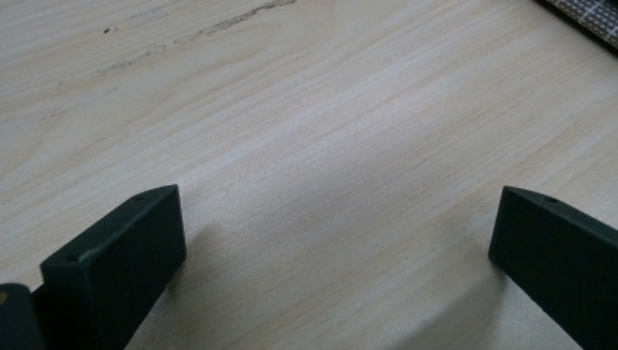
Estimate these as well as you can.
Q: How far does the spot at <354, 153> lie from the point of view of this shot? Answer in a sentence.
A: Seen from the camera, the spot at <354, 153> lies at a depth of 11.5 centimeters.
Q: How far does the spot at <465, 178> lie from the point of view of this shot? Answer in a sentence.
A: Seen from the camera, the spot at <465, 178> lies at a depth of 11.1 centimeters.
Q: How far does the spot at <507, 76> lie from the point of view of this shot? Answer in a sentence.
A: Seen from the camera, the spot at <507, 76> lies at a depth of 13.2 centimeters.
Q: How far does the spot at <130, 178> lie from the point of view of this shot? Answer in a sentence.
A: Seen from the camera, the spot at <130, 178> lies at a depth of 11.0 centimeters.
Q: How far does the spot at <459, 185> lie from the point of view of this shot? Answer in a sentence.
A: Seen from the camera, the spot at <459, 185> lies at a depth of 11.0 centimeters.
